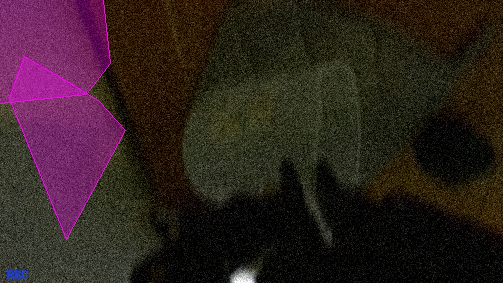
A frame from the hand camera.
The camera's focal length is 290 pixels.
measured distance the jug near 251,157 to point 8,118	0.221 m
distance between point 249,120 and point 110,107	0.239 m
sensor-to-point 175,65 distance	0.298 m
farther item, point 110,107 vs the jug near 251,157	Point 110,107
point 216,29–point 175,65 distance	0.059 m
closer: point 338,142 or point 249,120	Point 249,120
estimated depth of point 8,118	0.248 m
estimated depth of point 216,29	0.272 m
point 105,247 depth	0.361 m
